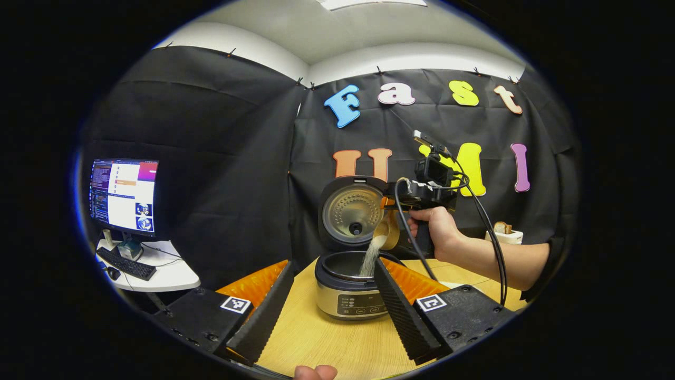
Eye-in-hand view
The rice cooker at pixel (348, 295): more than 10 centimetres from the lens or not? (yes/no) yes
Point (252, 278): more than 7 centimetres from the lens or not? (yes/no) yes
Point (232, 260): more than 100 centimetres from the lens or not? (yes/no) no
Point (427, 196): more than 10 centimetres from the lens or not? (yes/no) yes
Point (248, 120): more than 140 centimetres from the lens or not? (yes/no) no
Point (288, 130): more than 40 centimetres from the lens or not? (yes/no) yes
